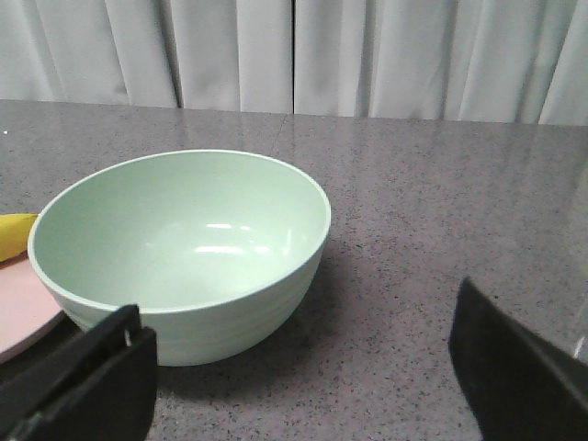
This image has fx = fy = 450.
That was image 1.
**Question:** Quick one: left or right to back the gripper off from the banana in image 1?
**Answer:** right

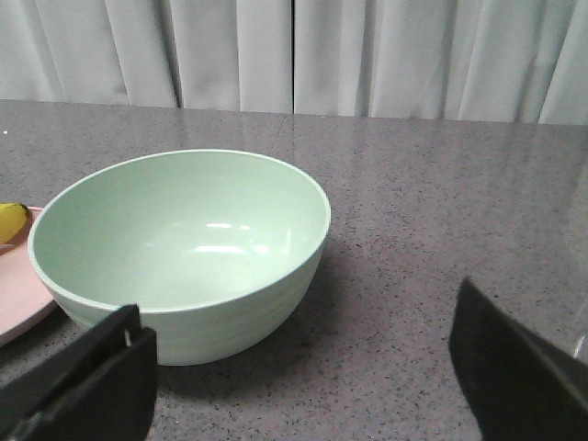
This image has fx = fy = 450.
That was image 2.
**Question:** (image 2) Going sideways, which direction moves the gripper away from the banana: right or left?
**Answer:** right

